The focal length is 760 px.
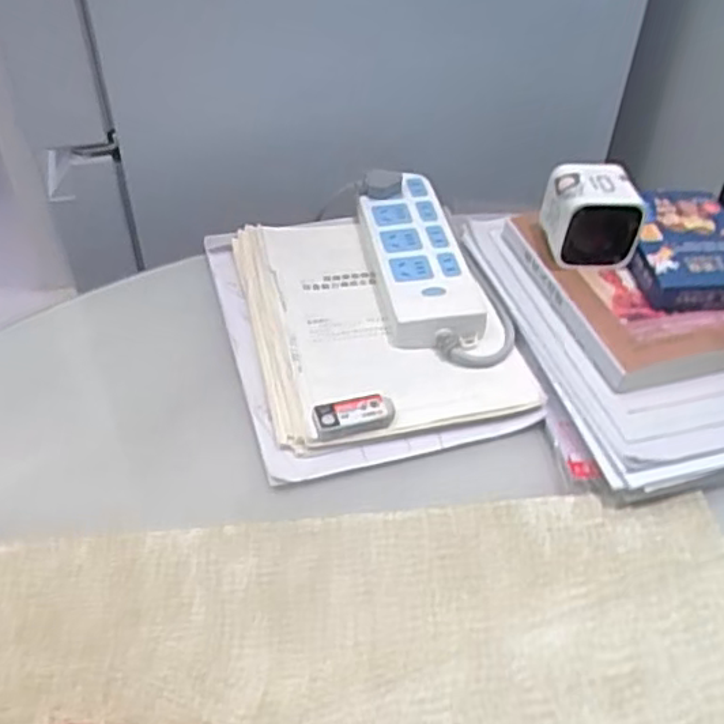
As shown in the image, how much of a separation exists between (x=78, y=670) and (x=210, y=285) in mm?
346

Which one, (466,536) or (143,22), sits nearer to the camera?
(466,536)

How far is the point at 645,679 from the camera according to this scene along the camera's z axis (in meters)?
0.380

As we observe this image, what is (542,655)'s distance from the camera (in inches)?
15.55

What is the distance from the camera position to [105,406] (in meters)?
0.622

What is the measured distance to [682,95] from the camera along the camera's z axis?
0.914 m

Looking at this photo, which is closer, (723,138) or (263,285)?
(263,285)

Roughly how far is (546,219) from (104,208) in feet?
1.592

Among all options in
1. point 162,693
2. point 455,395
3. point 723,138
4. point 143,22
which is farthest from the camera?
point 723,138

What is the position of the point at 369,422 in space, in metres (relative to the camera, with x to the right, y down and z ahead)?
(0.005, 0.043, 0.546)

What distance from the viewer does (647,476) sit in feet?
1.653

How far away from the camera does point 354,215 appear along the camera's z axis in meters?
0.743

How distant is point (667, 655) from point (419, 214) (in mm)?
445

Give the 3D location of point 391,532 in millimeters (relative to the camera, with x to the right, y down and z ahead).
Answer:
(19, 112, 499)

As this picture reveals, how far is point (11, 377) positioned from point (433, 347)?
0.348 m

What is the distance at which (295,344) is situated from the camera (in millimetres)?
619

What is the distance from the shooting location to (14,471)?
0.576 metres

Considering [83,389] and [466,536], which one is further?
[83,389]

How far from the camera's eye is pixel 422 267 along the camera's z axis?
64.1 centimetres

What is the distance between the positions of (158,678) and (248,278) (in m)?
0.349

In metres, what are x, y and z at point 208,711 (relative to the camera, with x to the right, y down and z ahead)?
(-0.083, 0.190, 0.415)

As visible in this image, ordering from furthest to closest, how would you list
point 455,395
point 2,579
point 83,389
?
point 83,389, point 455,395, point 2,579

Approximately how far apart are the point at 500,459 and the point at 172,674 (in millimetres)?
265
